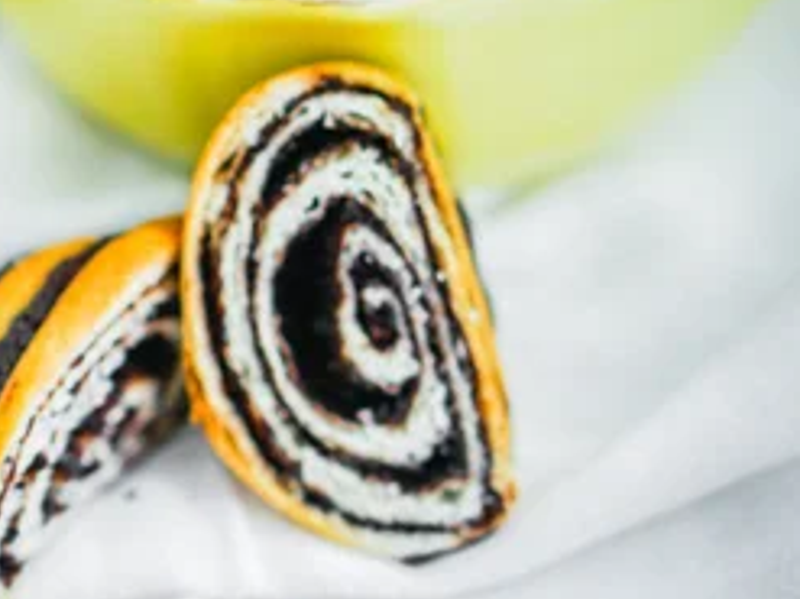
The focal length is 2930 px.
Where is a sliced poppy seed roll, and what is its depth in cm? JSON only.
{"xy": [344, 318], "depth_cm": 47.0}
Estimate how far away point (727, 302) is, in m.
0.496
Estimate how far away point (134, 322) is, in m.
0.467
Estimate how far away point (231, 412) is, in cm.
46.4
